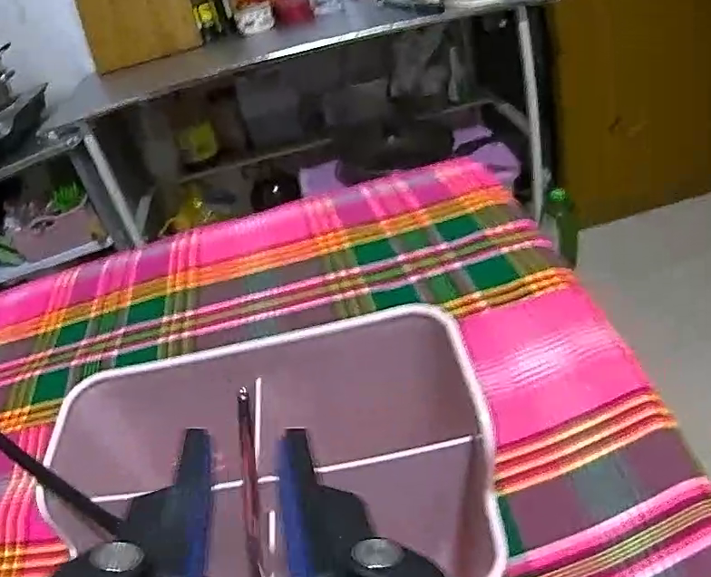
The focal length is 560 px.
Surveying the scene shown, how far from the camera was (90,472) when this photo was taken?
7.64 inches

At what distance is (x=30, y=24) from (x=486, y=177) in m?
1.433

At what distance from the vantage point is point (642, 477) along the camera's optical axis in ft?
0.870

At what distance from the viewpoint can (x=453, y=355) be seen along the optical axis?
0.185m

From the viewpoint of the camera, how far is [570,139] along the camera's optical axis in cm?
140.8

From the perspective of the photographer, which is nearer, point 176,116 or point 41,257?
point 41,257

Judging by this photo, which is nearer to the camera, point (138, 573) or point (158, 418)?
point (138, 573)

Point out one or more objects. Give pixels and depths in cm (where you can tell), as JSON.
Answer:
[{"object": "thin metal chopstick", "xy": [248, 471]}, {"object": "pink utensil holder", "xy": [433, 417], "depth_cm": 21.4}]

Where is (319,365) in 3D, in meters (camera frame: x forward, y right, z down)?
(0.207, -0.013, 0.029)

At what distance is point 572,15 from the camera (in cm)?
121.1

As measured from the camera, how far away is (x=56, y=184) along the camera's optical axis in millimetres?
1171

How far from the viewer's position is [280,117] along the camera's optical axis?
4.857ft

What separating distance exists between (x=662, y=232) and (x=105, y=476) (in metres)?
1.723

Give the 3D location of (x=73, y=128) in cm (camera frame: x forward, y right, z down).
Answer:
(107.5, -60.1, -36.2)

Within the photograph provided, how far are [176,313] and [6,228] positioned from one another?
100.4 cm

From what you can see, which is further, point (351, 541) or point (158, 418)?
point (158, 418)

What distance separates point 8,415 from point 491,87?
1494 millimetres

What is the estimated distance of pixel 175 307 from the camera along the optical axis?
0.473m
